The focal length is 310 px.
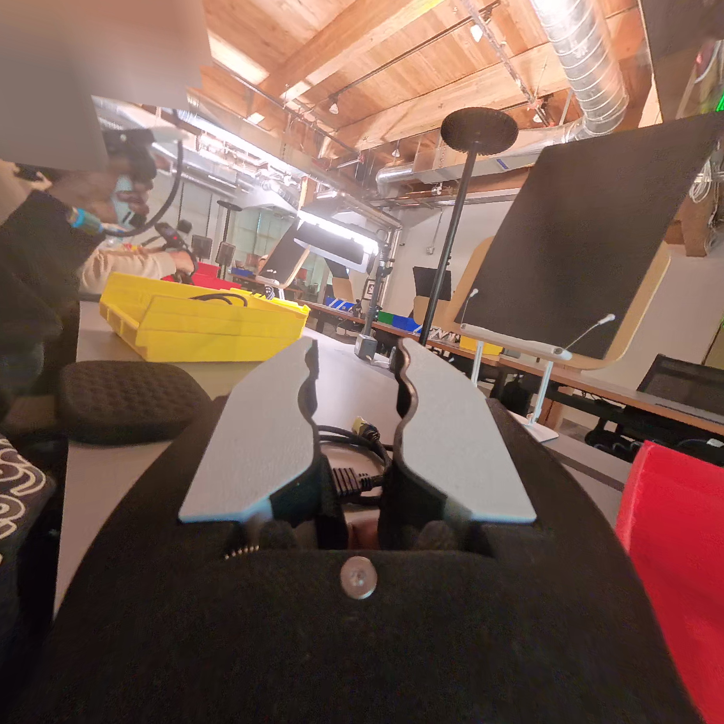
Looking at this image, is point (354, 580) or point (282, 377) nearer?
point (354, 580)

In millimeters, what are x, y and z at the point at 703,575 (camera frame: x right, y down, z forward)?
(278, 174, 260)

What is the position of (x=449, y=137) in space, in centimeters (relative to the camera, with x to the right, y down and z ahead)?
(49.0, -127.0, 178.3)

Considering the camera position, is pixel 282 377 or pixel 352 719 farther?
pixel 282 377

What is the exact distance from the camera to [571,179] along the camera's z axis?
63.0 centimetres

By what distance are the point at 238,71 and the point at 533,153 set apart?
3.954 metres

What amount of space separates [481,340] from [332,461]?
1.472ft

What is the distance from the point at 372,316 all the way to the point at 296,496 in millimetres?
1080

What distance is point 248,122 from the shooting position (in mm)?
4302

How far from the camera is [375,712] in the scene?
3.8cm

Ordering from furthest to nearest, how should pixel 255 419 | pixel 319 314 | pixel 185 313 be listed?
1. pixel 319 314
2. pixel 185 313
3. pixel 255 419

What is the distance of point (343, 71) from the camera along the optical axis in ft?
12.247

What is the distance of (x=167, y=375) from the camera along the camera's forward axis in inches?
14.86

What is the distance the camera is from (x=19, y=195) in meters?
0.564

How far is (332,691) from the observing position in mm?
39

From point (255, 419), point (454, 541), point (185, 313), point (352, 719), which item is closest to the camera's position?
point (352, 719)

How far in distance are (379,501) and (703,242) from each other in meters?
6.914

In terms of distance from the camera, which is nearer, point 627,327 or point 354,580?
point 354,580

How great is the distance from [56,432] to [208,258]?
492.0cm

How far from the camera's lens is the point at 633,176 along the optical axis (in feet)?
1.819

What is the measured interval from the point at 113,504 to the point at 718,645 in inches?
16.12

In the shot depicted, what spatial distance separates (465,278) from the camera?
72.3 centimetres

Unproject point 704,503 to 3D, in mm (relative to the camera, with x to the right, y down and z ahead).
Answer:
(283, 117, 264)
